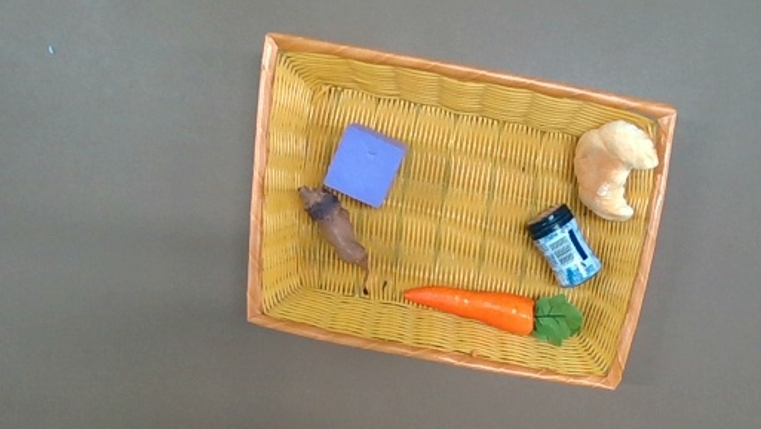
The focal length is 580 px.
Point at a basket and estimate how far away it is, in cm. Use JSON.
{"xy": [491, 137], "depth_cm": 59.4}
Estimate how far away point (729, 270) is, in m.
0.619
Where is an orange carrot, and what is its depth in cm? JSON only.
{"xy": [511, 312], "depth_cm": 60.7}
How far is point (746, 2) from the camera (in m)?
0.565
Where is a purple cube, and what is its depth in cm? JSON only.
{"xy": [367, 162], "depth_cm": 54.8}
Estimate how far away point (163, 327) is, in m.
0.656
